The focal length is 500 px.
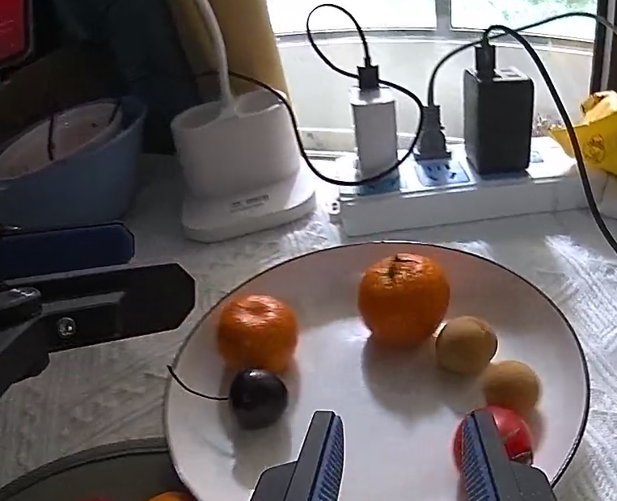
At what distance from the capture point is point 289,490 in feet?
0.284

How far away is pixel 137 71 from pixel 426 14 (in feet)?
4.964

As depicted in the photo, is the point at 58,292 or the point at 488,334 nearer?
the point at 58,292

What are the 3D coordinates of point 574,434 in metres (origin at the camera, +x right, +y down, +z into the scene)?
(0.091, 0.064, 0.146)

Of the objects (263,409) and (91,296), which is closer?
(91,296)

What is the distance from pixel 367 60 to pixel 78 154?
20.7cm

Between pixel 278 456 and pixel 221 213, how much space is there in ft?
0.678

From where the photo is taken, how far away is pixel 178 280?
0.130 metres

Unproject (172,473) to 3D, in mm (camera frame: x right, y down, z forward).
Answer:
(-65, 97, 202)

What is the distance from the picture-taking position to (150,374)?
25.8 centimetres

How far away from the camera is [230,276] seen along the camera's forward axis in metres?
0.315

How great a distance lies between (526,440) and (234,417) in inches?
4.80

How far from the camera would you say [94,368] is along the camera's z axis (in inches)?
10.52

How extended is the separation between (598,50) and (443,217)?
22.5cm

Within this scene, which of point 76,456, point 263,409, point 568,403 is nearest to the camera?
point 568,403

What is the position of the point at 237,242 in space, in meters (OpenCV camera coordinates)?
(-0.050, -0.006, 0.346)

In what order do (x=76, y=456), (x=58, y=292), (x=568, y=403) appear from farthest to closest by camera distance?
(x=76, y=456), (x=568, y=403), (x=58, y=292)

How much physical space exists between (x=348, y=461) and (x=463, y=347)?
0.070 meters

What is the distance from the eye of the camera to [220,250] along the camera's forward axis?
34.1 centimetres

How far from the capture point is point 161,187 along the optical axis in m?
0.439

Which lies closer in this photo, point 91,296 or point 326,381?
point 91,296

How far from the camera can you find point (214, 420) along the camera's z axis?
0.205 m

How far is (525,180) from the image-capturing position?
0.305 m
